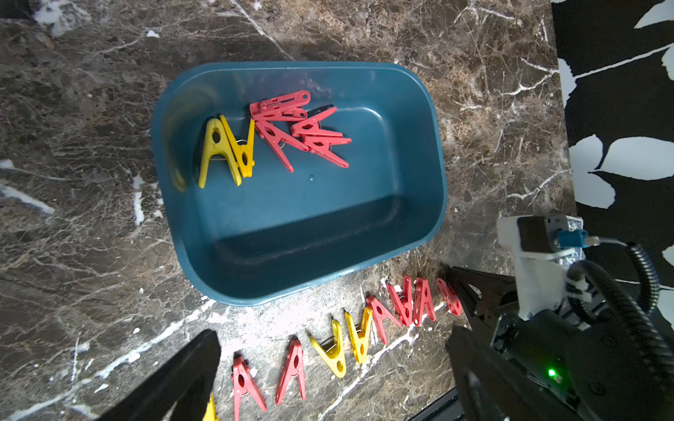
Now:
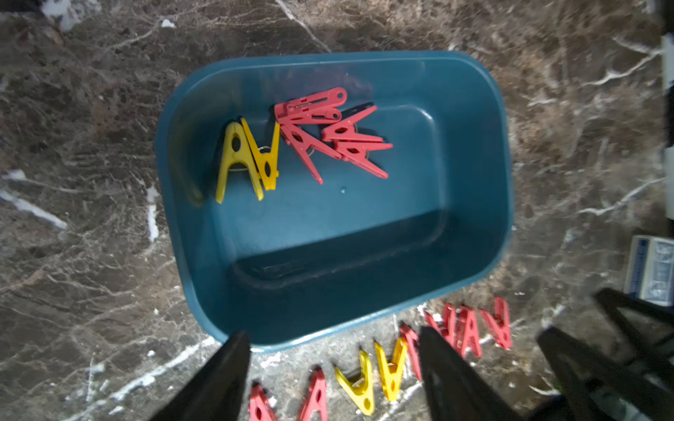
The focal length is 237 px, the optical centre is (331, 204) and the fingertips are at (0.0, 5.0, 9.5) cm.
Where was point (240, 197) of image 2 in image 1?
[219, 184]
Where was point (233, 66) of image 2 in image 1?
[216, 68]
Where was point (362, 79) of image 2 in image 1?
[323, 84]
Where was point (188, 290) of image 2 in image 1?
[183, 262]
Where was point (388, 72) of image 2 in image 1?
[342, 78]
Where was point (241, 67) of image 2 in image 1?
[222, 69]
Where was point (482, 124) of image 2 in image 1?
[420, 123]
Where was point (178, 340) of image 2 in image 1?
[163, 317]
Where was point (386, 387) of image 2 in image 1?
[356, 351]
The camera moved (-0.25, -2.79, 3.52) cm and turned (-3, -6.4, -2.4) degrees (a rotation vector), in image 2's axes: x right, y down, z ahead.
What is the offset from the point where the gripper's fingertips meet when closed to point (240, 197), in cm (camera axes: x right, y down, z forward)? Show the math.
Same point in image 1: (219, 184)
Lens distortion: small
Corrected for the turn = (219, 184) rotated by (3, 6.4, 2.4) degrees = (250, 169)
Disparity in y = 169 - 197 = -28 px
Pixels from centre = 169 - 204 = -35 px
Depth = (focal length * move down - pixels from centre * move ahead) / disparity = (237 * (-2.79) - (-35) * 3.52) / (-28) = (-661.23 - (-123.2)) / (-28) = -538.03 / (-28) = 19.2 cm
Right of the camera = (x - centre x) * depth / focal length = (240 - 331) * 19.2 / 237 = -7.4 cm
Down from the camera = (y - centre y) * depth / focal length = (197 - 204) * 19.2 / 237 = -0.6 cm
From the fingertips = (right, down, depth) - fingertips = (-7.4, -0.6, 19.2) - (0.0, 5.0, 9.5) = (-7.4, -5.6, 9.7) cm
Would the fingertips close on that exact spot? no
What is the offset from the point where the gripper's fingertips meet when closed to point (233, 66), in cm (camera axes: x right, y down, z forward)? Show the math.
Same point in image 1: (216, 68)
Lens distortion: small
Corrected for the turn = (216, 68) rotated by (3, 6.4, 2.4) degrees = (250, 54)
Disparity in x = 250 - 233 = 17 px
Pixels from centre = 250 - 331 = -81 px
Depth = (focal length * move right - pixels from centre * move ahead) / disparity = (237 * (-0.25) - (-81) * 3.52) / 17 = (-59.25 - (-285.12)) / 17 = 225.87 / 17 = 13.3 cm
Right of the camera ~ -5.5 cm
Down from the camera ~ -7.3 cm
From the fingertips = (right, down, depth) - fingertips = (-5.5, -7.3, 13.3) - (0.0, 5.0, 9.5) = (-5.5, -12.3, 3.8) cm
Would the fingertips close on that exact spot? no
